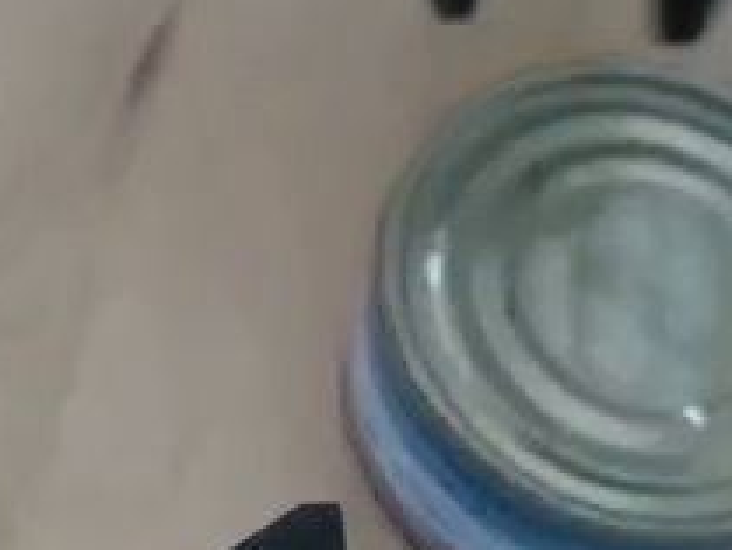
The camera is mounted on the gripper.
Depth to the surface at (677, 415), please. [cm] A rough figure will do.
15 cm
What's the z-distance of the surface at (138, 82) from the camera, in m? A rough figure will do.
0.22 m
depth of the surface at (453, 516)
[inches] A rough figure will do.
6 in
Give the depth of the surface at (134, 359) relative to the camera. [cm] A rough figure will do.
19 cm
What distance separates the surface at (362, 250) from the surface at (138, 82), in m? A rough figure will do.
0.05 m
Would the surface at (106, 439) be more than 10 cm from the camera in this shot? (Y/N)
Y
